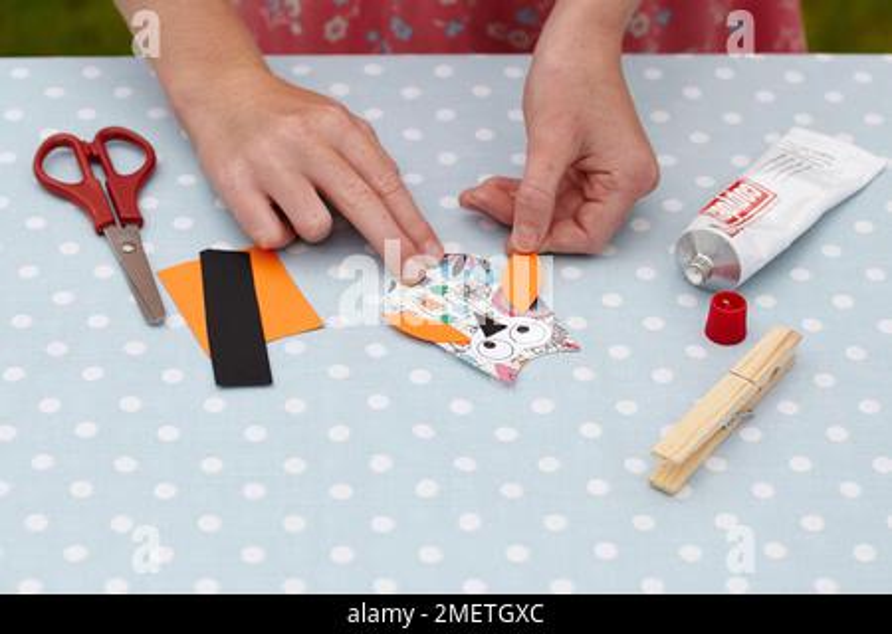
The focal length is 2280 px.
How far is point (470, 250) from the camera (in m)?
1.326
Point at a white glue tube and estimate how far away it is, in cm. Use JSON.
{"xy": [772, 207], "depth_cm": 131.1}
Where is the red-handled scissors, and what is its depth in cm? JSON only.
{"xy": [110, 205], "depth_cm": 134.1}
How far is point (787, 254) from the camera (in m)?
1.319
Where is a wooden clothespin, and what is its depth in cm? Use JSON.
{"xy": [722, 409], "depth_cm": 119.6}
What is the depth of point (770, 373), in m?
1.224
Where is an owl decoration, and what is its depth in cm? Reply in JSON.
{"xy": [480, 314], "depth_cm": 128.0}
